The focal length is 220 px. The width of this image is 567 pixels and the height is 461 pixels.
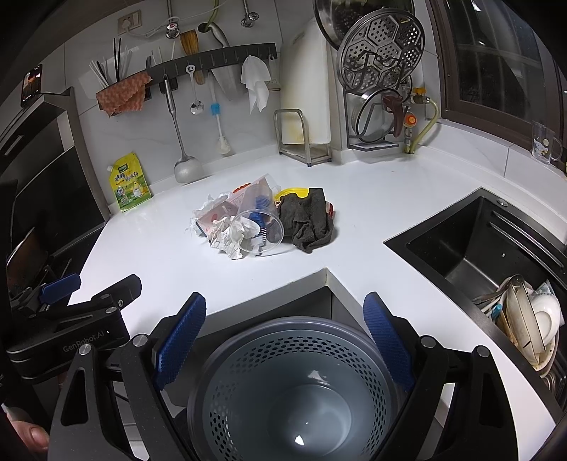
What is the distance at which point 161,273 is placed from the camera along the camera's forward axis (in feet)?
1.011

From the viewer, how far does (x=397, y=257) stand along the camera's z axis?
0.266 m

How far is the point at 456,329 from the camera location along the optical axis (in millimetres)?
164

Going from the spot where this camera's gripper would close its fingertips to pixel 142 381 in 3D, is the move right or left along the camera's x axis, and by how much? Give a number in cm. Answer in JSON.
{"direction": "left", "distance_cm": 4.8}

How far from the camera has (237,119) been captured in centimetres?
64.3

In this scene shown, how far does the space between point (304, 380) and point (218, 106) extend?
2.582 feet

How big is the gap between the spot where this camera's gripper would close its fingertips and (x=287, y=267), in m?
0.155

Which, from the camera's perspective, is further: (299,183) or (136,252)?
(299,183)

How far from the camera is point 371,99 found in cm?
42.4

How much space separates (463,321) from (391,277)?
0.109 m

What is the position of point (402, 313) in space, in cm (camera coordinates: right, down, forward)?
(12.6, 7.6, 19.9)

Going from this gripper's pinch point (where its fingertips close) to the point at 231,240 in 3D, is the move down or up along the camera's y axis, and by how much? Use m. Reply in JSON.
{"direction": "up", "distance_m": 0.040}

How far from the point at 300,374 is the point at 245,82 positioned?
775 mm

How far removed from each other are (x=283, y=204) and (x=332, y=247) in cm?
9.7

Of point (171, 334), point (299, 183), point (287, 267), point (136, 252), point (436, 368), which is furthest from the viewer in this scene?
point (299, 183)

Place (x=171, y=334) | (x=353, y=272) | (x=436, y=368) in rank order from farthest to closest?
(x=353, y=272) > (x=171, y=334) > (x=436, y=368)

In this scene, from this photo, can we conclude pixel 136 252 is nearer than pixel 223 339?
No

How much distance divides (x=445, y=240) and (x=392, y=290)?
0.772 ft

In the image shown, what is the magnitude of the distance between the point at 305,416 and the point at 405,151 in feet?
2.722

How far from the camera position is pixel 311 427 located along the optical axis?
32.4 centimetres

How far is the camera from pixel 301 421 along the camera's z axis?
333 mm

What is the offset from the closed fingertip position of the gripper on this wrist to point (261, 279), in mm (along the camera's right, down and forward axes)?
(-31, 11, 144)

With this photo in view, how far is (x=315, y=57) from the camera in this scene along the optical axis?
0.406 m

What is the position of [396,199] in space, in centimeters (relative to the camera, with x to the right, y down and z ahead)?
(22.2, -8.5, 39.0)

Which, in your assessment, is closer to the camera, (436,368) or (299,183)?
(436,368)

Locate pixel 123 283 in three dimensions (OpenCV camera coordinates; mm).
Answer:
(-118, 30, 125)

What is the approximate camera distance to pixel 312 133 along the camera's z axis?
524mm
